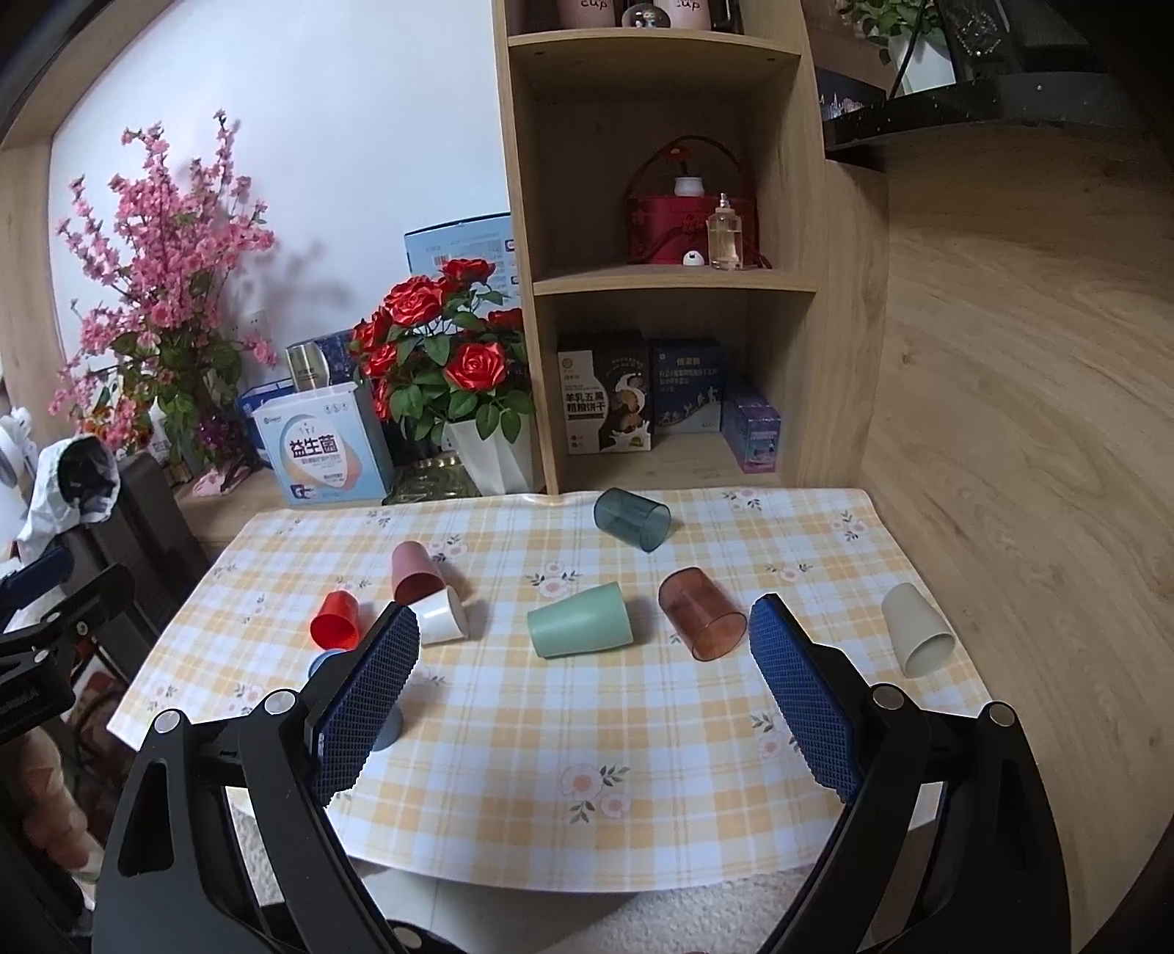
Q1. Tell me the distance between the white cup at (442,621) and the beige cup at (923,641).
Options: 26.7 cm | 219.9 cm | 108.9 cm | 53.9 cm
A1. 53.9 cm

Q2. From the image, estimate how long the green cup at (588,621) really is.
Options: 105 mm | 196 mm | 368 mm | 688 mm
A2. 105 mm

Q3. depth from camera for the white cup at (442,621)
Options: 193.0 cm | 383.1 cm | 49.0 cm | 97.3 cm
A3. 49.0 cm

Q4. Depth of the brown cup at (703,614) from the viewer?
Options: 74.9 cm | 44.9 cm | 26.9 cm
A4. 44.9 cm

